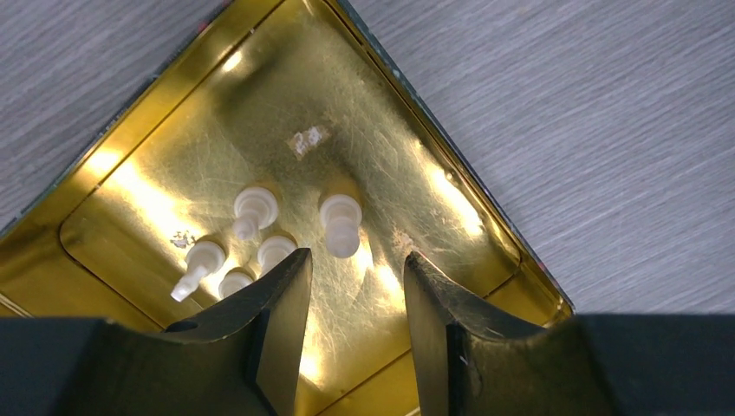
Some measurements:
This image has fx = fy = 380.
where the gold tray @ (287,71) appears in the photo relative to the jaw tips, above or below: above
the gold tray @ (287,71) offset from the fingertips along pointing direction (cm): 6.6
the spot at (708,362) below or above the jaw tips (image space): below
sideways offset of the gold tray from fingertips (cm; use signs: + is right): -2.9
